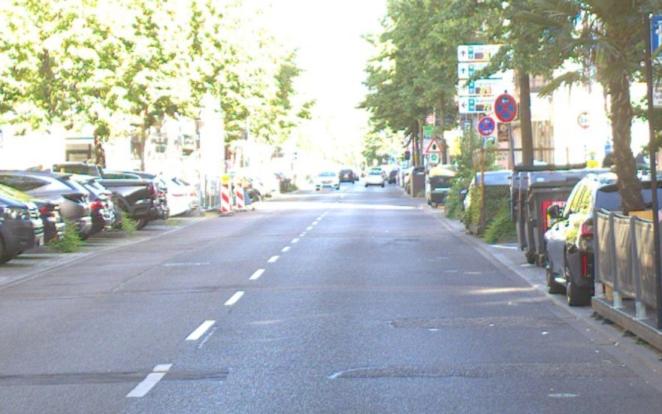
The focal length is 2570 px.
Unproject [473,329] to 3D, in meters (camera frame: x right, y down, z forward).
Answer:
(1.31, 1.12, 23.69)

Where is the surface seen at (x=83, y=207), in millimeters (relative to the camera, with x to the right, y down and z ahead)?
(-4599, 5, 47911)

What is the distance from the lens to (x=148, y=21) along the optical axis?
6212 centimetres

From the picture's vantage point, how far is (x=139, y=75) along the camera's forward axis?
73.7 metres

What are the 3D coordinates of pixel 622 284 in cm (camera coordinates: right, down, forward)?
(298, 78, 2622)

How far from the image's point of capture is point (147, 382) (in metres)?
18.2

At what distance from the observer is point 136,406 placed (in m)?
16.3

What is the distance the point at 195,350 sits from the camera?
2126cm

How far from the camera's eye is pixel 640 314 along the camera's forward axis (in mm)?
23663

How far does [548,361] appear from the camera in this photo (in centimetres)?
1939

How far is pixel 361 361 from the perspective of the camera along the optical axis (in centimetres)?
1959

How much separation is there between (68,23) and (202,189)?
16780 mm

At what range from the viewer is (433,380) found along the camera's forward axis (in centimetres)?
1814

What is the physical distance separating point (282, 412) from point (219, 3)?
56.8 m
